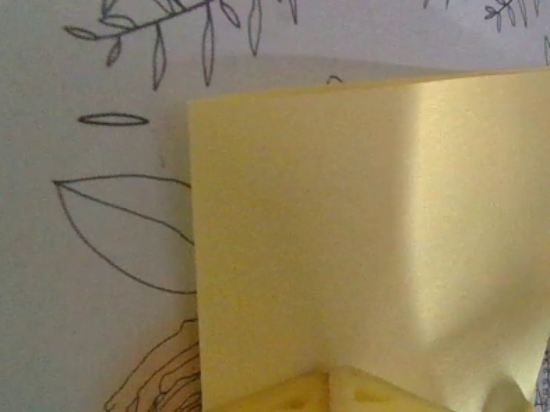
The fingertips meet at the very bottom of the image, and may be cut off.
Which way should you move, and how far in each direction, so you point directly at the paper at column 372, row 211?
7 mm to the right and 30 mm up.
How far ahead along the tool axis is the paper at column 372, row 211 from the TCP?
11 mm.
